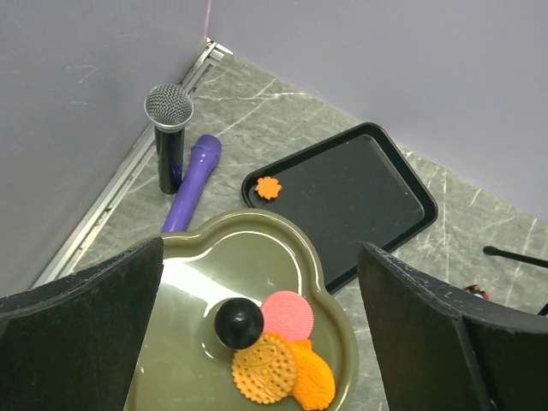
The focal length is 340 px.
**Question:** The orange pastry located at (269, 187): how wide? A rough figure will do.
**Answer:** ~40 millimetres

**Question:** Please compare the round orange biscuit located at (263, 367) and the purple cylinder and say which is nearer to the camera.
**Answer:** The round orange biscuit

